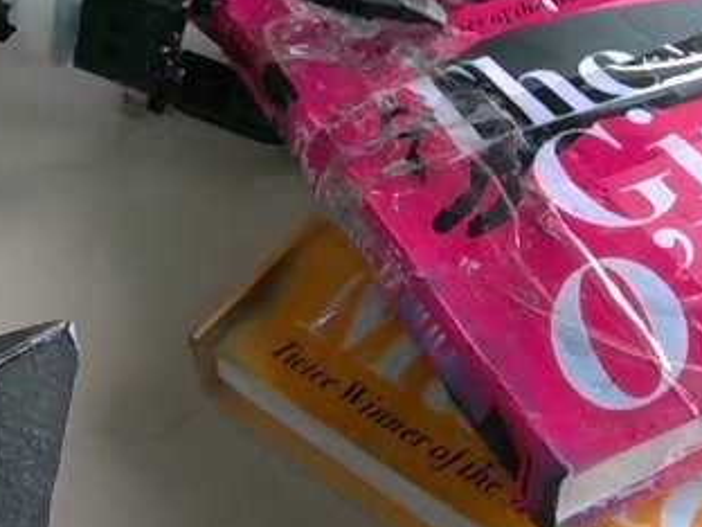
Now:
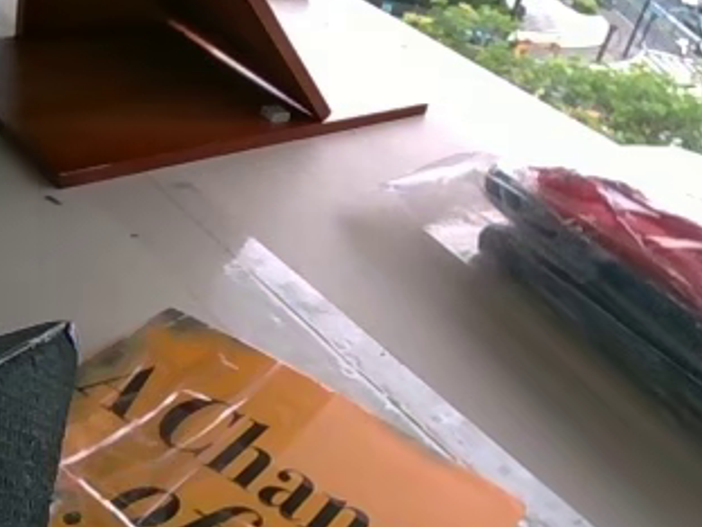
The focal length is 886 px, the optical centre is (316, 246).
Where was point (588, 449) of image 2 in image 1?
out of view
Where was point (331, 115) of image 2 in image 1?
out of view
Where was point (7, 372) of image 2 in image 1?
on the gripper
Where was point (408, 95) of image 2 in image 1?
out of view
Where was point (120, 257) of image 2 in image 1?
out of view
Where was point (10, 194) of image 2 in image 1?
out of view
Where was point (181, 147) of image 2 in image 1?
out of view
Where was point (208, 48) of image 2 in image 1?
out of view
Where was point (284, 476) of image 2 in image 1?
out of view
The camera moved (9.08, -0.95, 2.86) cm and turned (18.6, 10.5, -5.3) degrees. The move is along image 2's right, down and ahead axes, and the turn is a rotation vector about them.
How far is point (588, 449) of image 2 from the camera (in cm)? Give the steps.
Same point in image 1: out of view, so can't triangulate
Estimated depth ≈ 32.1 cm
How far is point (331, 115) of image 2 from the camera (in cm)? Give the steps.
Same point in image 1: out of view, so can't triangulate
Estimated depth ≈ 51.2 cm
